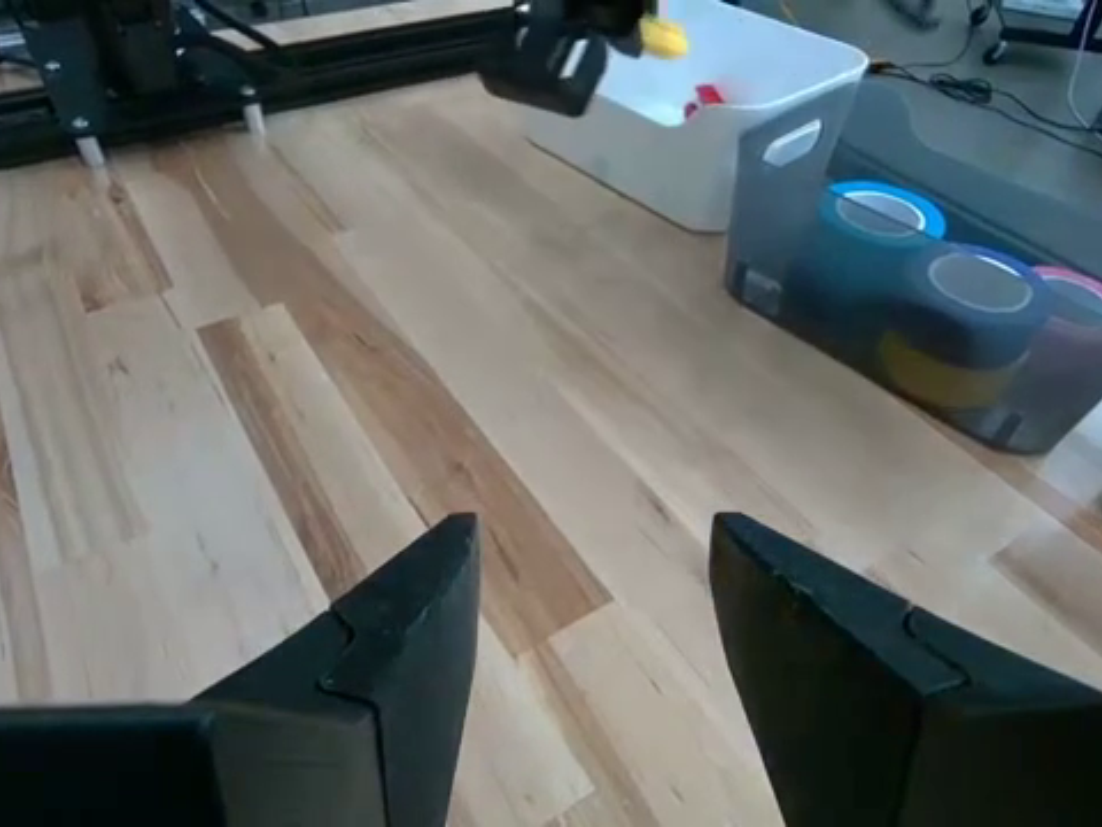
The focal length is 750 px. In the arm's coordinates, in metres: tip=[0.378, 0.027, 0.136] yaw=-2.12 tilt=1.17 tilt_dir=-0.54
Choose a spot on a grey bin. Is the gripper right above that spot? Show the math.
Grey bin: pixel (1096, 366)
Spot straight below the gripper: below the picture
Error right in the picture ≈ 0.203 m
Error up in the picture ≈ 0.153 m
Picture right, in the arm's axes = (cos(yaw), sin(yaw)) = (cos(-2.12), sin(-2.12)) = (-0.522, -0.853)
Picture up, in the arm's axes = (-sin(yaw), cos(yaw)) = (0.853, -0.522)
Move = error right · picture right + error up · picture up = 0.203 · (-0.522, -0.853) + 0.153 · (0.853, -0.522) = (0.025, -0.253) m
New position = tip + move = (0.378, 0.027) + (0.025, -0.253) = (0.403, -0.226) m
Length of the move = √(0.025² + (-0.253)²) = 0.254 m
Lined up (within 0.02 m)? 0.254 ≥ 0.02, so no
